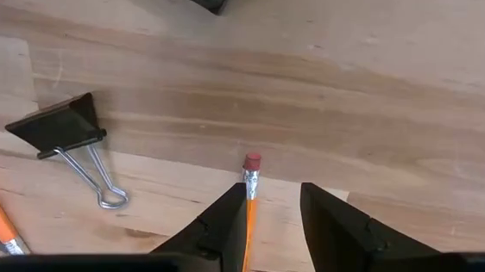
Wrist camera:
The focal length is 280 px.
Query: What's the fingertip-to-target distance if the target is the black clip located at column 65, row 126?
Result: About 3.6 inches straight-line.
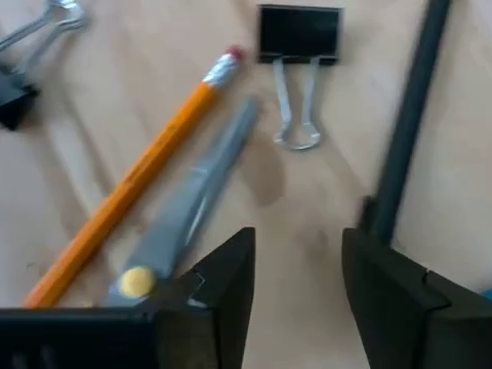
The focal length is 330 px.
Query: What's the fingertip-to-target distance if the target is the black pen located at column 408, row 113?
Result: About 2.6 inches straight-line.
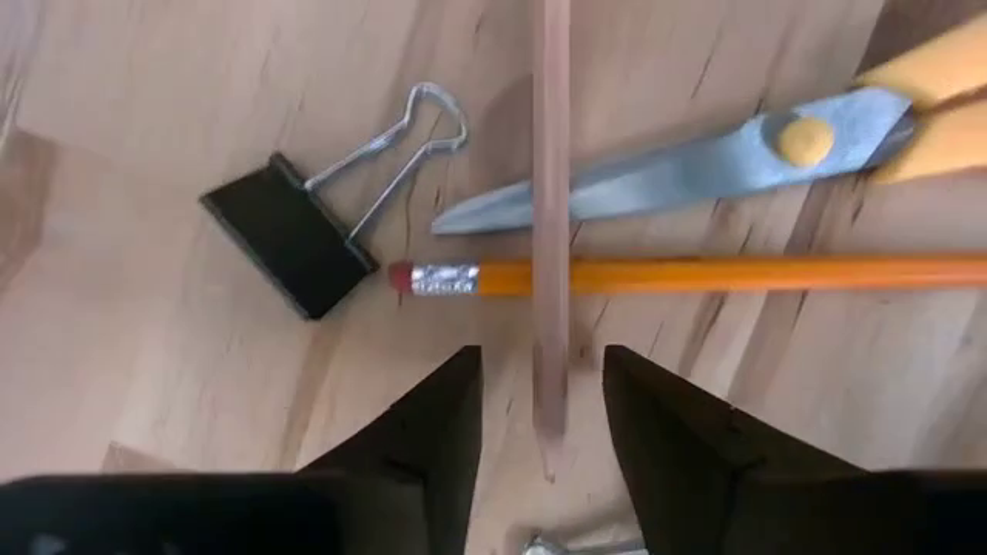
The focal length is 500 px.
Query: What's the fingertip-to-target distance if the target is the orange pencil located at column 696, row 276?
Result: About 1.4 inches straight-line.
